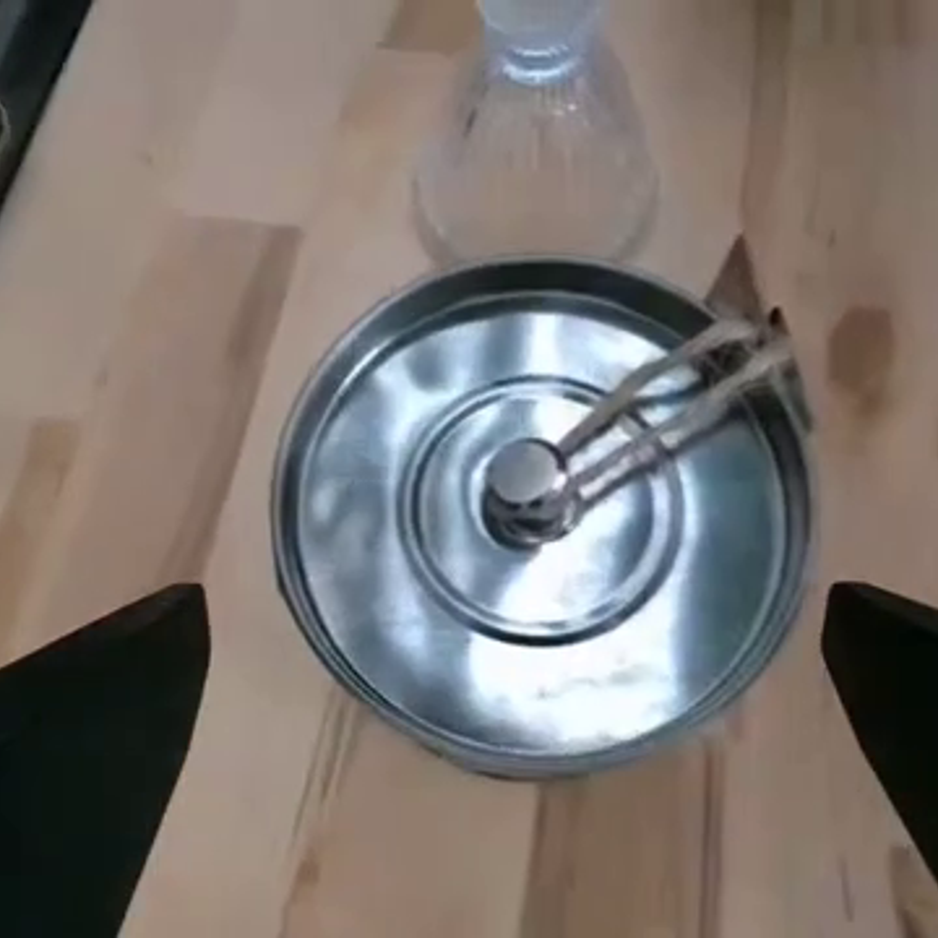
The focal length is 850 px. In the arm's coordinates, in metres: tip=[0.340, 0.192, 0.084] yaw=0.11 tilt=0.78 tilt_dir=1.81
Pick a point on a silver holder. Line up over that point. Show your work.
Silver holder: pixel (548, 522)
Spot straight below the gripper: (537, 629)
Error right in the picture: about 0.003 m
Error up in the picture: about 0.015 m
Picture right, in the arm's axes = (cos(yaw), sin(yaw)) = (cos(0.11), sin(0.11)) = (0.994, 0.110)
Picture up, in the arm's axes = (-sin(yaw), cos(yaw)) = (-0.110, 0.994)
Move = error right * picture right + error up * picture up = 0.003 * (0.994, 0.110) + 0.015 * (-0.110, 0.994) = (0.001, 0.015) m
New position = tip + move = (0.340, 0.192) + (0.001, 0.015) = (0.341, 0.207) m
Length of the move = sqrt(0.001^2 + 0.015^2) = 0.015 m
Lined up before the move (within 0.02 m)? 0.015 < 0.02, so yes
